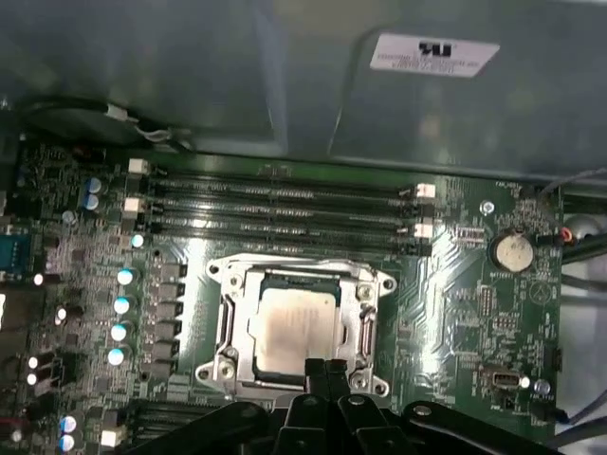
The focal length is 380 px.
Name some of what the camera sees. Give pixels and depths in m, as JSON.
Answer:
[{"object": "cpu cover", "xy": [229, 319], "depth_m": 0.197}, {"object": "coin battery", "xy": [512, 250], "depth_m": 0.200}]

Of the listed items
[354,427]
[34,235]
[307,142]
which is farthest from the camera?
[34,235]

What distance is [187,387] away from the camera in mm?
198

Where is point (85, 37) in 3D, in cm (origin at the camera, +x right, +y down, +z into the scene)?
(-6.3, -5.7, 10.9)

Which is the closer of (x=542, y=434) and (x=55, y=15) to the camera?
(x=55, y=15)

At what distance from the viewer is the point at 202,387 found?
0.652ft

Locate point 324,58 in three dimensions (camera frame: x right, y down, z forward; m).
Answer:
(0.007, -0.049, 0.106)

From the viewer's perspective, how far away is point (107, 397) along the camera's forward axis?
0.649ft

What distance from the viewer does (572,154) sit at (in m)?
0.165

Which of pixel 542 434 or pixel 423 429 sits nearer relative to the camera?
pixel 423 429

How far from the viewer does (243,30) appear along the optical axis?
0.319ft

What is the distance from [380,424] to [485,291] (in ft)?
0.436

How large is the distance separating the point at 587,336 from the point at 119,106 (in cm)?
27.7

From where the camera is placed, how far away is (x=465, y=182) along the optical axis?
0.684 ft

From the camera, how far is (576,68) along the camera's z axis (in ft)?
0.320

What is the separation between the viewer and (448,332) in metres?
0.203

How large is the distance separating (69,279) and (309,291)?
0.130 meters
